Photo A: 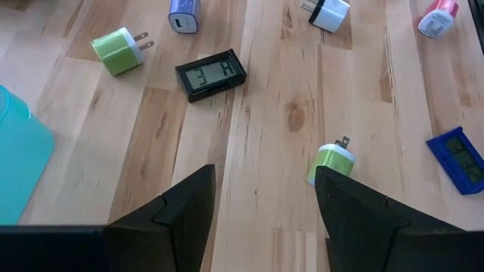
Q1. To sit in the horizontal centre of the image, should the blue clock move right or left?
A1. left

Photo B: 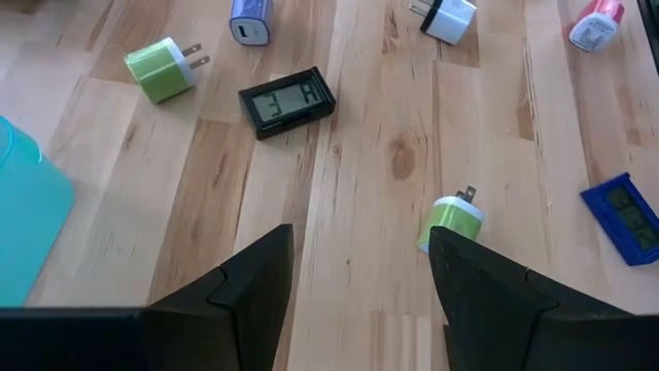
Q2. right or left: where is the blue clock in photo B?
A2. right

